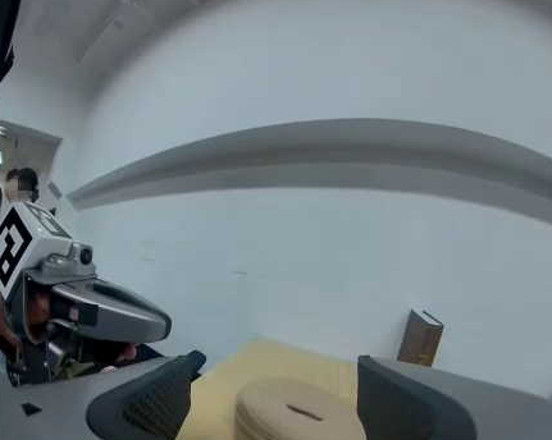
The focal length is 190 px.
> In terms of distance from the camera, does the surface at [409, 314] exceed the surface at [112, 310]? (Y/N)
Y
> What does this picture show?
A wide-angle view from a gripper shows its two dark-padded jaws over a beige slotted object and a yellowish surface, with a brown block-like item by a white wall and another handheld gripper device at left.
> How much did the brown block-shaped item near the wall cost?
Can't tell from the photo.
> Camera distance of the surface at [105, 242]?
114.8 cm
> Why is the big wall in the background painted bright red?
The wall isn't red; it is white.
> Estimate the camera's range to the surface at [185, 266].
82.8 cm
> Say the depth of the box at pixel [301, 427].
17.5 cm
